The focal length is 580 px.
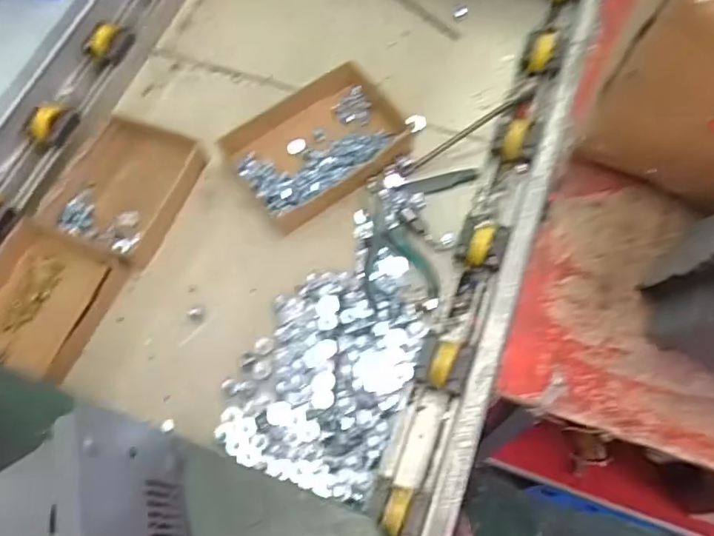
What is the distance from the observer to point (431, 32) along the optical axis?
82.8cm

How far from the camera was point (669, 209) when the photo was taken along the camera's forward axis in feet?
1.976

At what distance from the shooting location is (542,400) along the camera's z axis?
53.4cm

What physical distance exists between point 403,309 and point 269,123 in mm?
292

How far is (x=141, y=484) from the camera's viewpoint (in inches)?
17.04

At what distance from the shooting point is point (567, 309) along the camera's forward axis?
57.3cm

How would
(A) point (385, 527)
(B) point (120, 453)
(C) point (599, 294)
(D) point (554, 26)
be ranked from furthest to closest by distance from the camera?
(D) point (554, 26) > (C) point (599, 294) > (A) point (385, 527) > (B) point (120, 453)

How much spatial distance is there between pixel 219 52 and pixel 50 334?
1.464 ft

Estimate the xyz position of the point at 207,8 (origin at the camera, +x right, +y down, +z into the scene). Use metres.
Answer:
(-0.223, -0.389, 0.862)

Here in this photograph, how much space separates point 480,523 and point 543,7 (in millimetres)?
979

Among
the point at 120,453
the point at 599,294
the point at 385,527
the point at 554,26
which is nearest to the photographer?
the point at 120,453

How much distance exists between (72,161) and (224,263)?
9.25 inches

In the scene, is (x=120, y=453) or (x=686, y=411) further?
(x=686, y=411)

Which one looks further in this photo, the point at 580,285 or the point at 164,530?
the point at 580,285

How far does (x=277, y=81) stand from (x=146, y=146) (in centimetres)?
19.8

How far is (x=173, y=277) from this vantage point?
67.7 cm

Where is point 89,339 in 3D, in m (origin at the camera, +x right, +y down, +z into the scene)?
(-0.305, 0.082, 0.657)

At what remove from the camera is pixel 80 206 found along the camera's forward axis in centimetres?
69.6

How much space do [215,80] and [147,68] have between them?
95 mm

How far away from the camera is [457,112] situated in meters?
0.784

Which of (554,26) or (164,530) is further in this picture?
(554,26)

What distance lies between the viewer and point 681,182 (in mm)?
538

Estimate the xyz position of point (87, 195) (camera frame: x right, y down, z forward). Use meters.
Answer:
(-0.331, -0.088, 0.705)
